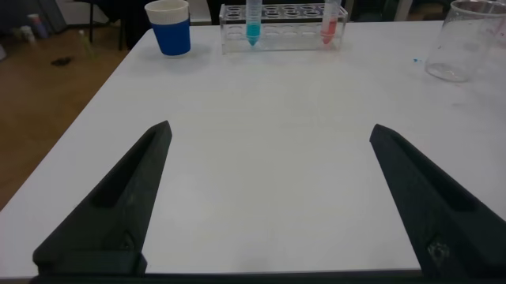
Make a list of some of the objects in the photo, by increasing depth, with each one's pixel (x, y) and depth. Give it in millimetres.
- clear plastic beaker: [470, 28], 364 mm
- blue and white cup: [169, 20], 444 mm
- tube with blue liquid: [252, 24], 479 mm
- tube with red liquid: [330, 29], 488 mm
- clear plastic tube rack: [296, 27], 529 mm
- plastic bottle: [84, 39], 2080 mm
- plastic bottle: [28, 34], 2448 mm
- plastic bottle: [42, 31], 2503 mm

